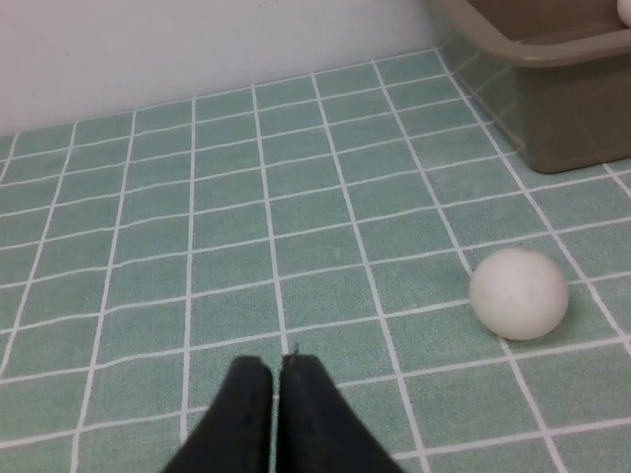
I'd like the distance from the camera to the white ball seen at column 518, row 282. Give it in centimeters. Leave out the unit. 30.4
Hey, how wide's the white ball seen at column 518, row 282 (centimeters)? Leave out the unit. 4.0
